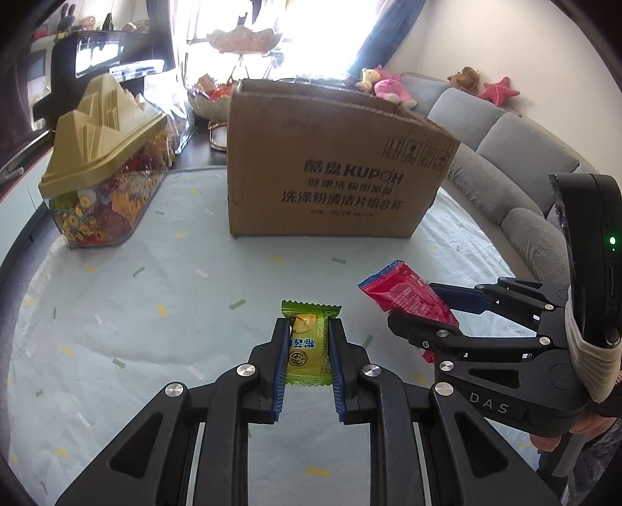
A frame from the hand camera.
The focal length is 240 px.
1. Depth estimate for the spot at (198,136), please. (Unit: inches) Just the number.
18.4
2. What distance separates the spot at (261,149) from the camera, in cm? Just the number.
17.9
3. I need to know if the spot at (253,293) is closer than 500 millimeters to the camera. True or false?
true
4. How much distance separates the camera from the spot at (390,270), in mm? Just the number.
174
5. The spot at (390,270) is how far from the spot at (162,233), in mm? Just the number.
238
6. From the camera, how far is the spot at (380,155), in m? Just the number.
0.199
